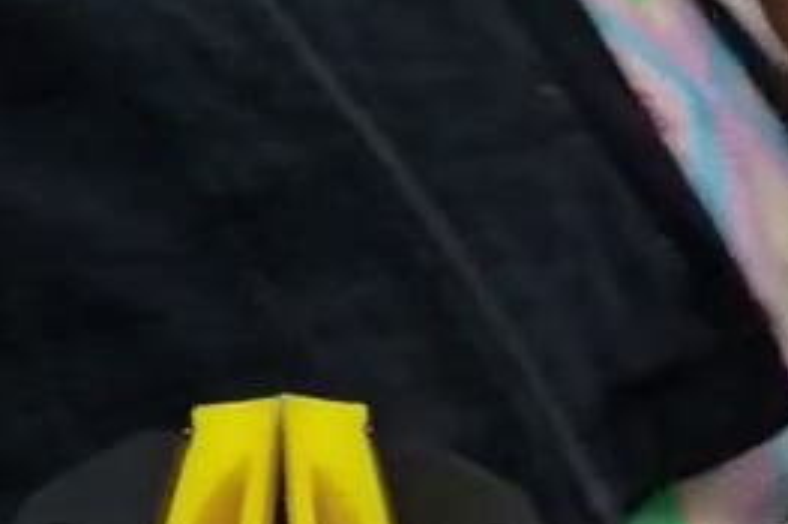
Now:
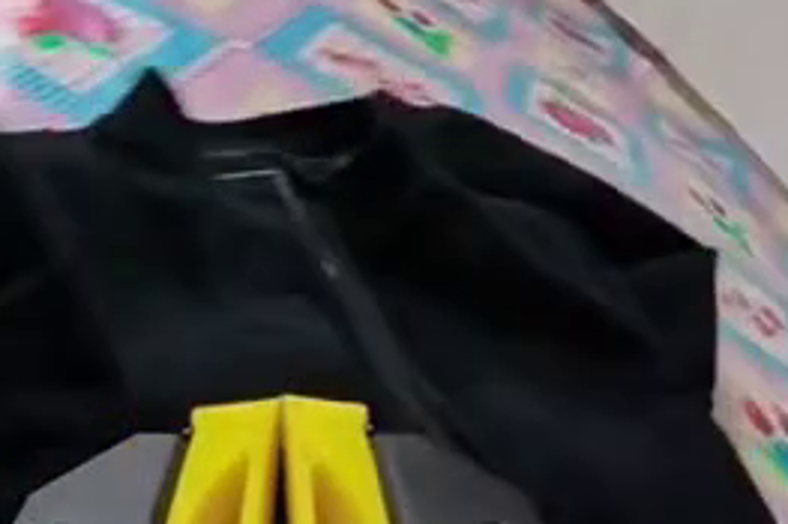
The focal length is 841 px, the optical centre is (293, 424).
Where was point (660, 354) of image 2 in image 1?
out of view
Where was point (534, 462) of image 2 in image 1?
out of view
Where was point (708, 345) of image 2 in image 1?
out of view
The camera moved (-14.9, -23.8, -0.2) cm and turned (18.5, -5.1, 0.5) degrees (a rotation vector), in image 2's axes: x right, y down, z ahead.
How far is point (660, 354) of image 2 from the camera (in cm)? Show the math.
Same point in image 1: out of view, so can't triangulate
Estimated depth ≈ 57.1 cm
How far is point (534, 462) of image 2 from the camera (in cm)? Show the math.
Same point in image 1: out of view, so can't triangulate
Estimated depth ≈ 46.9 cm
